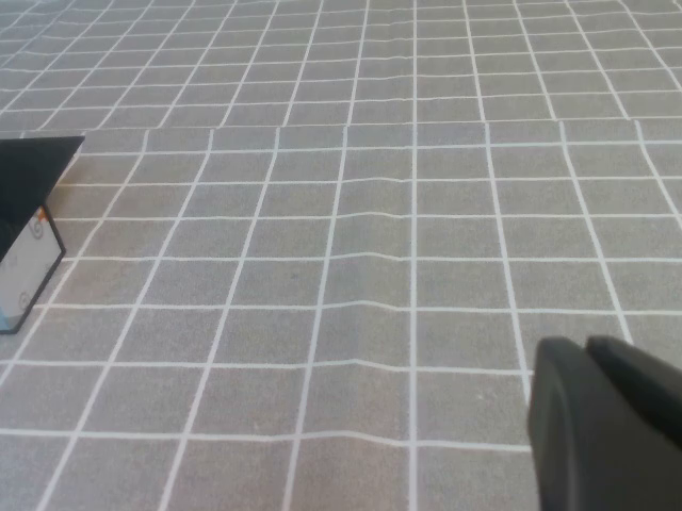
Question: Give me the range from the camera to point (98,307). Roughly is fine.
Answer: Approx. 0.34 metres

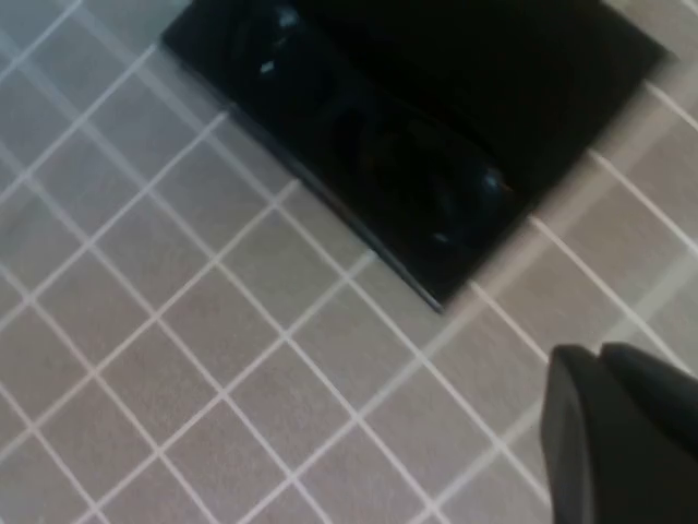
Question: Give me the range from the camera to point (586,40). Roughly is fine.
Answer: Approx. 0.27 metres

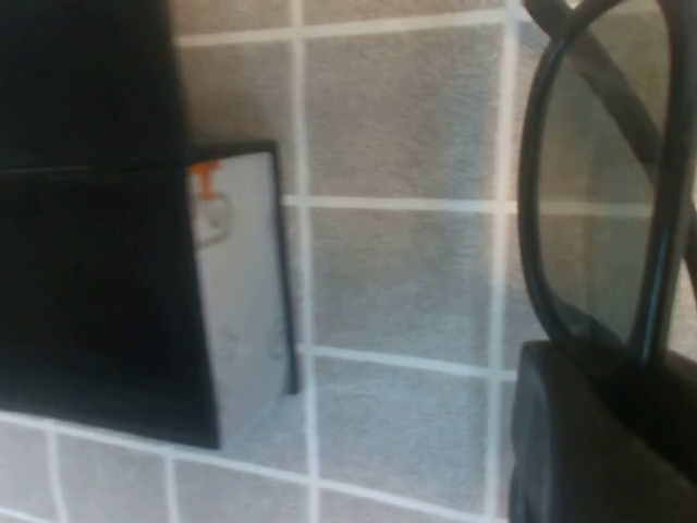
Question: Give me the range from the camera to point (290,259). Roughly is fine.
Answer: Approx. 0.17 metres

